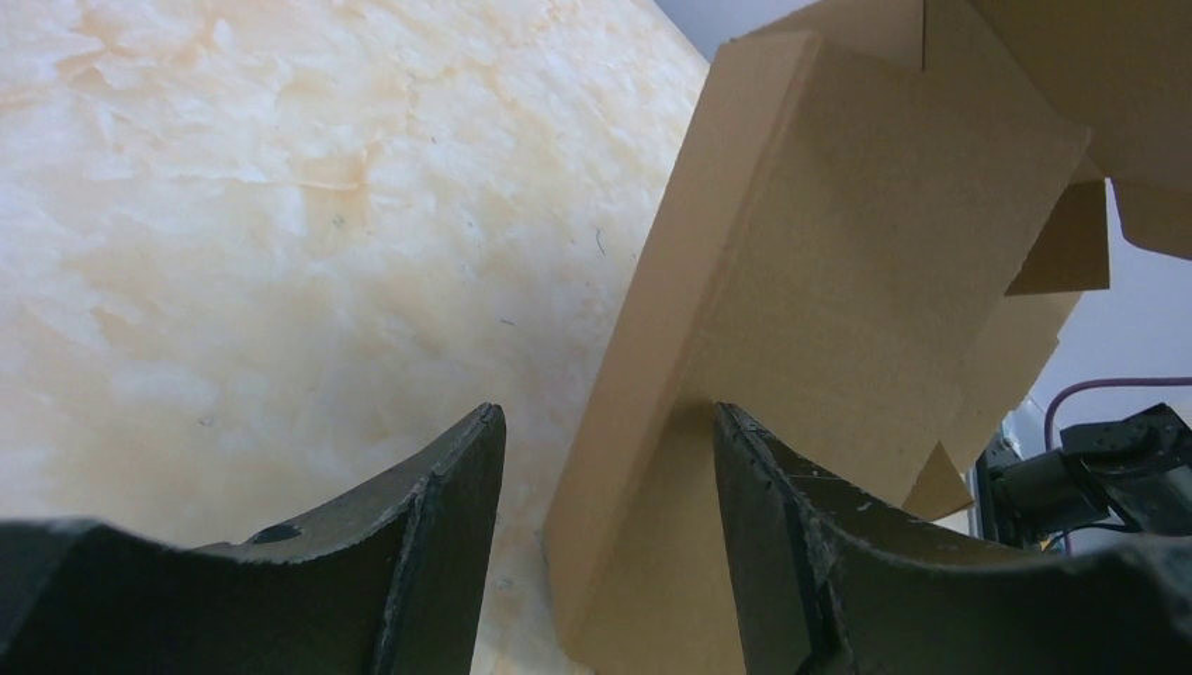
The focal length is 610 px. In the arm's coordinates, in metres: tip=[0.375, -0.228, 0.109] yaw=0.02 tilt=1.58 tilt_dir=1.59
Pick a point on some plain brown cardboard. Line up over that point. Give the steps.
Plain brown cardboard: pixel (842, 238)
Going straight down, the gripper lands at: (453, 544)
Gap right in the image ≈ 0.030 m
Gap up in the image ≈ 0.028 m
Image right, in the arm's axes = (cos(yaw), sin(yaw)) = (cos(0.02), sin(0.02)) = (1.000, 0.020)
Image up, in the arm's axes = (-sin(yaw), cos(yaw)) = (-0.020, 1.000)
Move = gap right × image right + gap up × image up = 0.030 × (1.000, 0.020) + 0.028 × (-0.020, 1.000) = (0.029, 0.029) m
Target = tip + move = (0.375, -0.228) + (0.029, 0.029) = (0.404, -0.199) m
Length of the move = √(0.029² + 0.029²) = 0.041 m
Lined up before moving (within 0.02 m)? 0.041 ≥ 0.02, so no
